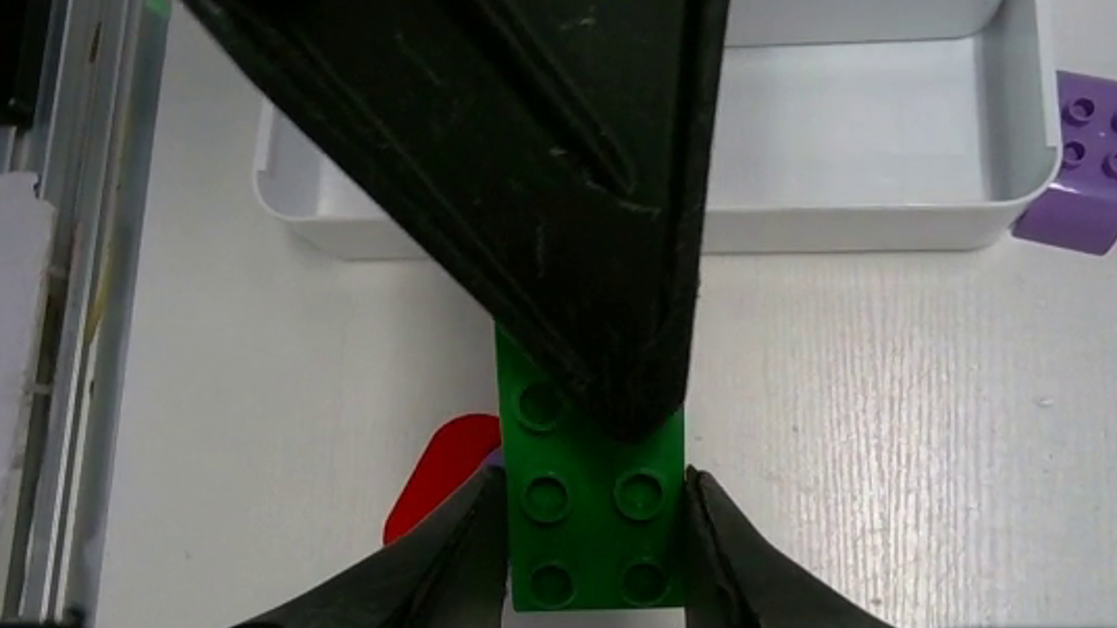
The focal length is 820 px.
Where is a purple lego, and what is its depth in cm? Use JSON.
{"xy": [1082, 211], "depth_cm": 27.3}
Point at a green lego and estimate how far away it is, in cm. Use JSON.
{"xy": [593, 500], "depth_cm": 13.9}
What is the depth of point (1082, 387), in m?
0.279
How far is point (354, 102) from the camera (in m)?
0.094
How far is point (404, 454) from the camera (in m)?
0.306
